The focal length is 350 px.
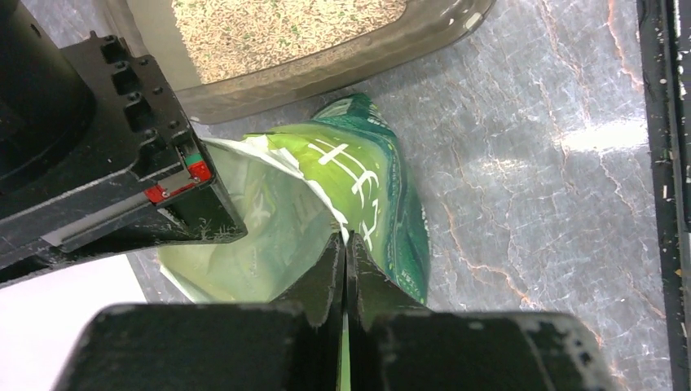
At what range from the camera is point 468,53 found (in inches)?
12.92

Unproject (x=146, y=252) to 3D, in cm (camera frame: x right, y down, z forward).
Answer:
(-32.7, 8.9, 55.8)

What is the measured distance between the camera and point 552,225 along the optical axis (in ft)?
1.146

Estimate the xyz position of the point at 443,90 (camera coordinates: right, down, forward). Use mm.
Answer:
(91, -104, 345)

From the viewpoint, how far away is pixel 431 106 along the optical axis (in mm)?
353

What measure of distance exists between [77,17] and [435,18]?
0.485 meters

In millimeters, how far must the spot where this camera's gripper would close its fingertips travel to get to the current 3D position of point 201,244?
91

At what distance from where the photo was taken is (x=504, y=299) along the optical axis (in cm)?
38.8

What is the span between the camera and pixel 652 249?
1.074 ft

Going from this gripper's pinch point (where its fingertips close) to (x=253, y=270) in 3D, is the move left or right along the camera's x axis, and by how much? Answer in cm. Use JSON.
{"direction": "left", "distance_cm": 5.3}

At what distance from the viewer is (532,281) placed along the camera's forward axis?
37.2cm

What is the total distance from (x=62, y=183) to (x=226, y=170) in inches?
3.37

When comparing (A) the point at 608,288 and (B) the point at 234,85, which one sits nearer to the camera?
(B) the point at 234,85

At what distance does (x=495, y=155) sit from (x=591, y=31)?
5.03 inches

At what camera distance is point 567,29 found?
0.978 ft

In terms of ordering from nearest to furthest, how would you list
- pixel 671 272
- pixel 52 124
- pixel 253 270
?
pixel 52 124, pixel 253 270, pixel 671 272

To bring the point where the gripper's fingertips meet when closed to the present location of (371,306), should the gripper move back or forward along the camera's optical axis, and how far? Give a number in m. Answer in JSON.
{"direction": "back", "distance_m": 0.074}

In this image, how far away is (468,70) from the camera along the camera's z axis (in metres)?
0.332

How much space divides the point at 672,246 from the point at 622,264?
4.2cm

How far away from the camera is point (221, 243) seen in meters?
0.181

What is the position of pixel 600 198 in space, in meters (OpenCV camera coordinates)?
(0.234, 0.002, 0.328)

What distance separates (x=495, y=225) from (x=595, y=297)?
0.124 meters

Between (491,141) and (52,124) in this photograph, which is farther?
(491,141)

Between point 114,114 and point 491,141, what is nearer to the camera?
point 114,114

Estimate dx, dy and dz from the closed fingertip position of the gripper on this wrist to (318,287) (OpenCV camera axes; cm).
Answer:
(-0.7, 0.4, -6.0)

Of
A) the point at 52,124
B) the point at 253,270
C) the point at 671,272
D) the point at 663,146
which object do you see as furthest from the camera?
the point at 671,272

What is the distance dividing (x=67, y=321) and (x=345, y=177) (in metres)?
0.556
